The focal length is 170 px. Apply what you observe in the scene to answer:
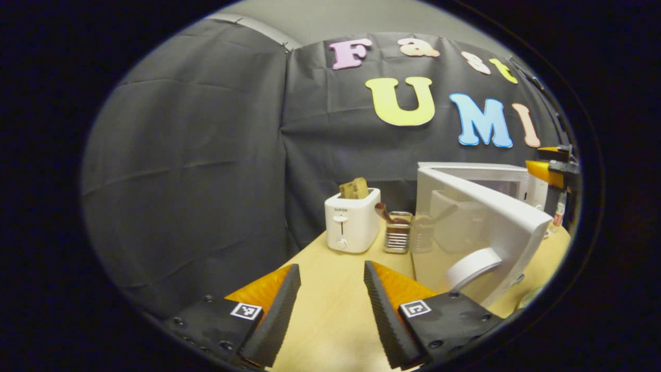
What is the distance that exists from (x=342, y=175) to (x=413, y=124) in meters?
0.446

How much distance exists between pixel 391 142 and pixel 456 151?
331 millimetres

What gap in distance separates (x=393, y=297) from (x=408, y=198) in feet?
2.314

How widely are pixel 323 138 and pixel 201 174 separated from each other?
587mm

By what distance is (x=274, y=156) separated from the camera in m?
0.815

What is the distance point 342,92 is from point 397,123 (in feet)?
1.145

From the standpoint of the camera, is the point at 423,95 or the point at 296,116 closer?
the point at 423,95

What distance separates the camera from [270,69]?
0.735m

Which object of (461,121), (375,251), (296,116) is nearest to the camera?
(375,251)

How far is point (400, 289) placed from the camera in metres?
0.082

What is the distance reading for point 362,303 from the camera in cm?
24.6

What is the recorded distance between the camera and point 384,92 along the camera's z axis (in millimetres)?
695

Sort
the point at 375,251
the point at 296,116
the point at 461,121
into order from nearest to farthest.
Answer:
the point at 375,251 → the point at 461,121 → the point at 296,116

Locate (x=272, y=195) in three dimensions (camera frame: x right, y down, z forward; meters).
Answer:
(-0.289, 0.052, 0.793)

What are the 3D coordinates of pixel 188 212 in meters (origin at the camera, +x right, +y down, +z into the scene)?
(-0.519, 0.103, 0.440)

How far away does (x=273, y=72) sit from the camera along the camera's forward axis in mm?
758

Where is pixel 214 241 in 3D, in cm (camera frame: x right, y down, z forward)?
(-46.5, 24.8, 51.8)

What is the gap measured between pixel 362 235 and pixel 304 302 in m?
0.254

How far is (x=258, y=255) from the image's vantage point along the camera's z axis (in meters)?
0.692

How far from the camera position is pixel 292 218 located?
36.75 inches

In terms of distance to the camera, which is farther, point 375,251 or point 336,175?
point 336,175

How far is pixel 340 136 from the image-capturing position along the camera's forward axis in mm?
779

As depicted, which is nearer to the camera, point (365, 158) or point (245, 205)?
point (245, 205)
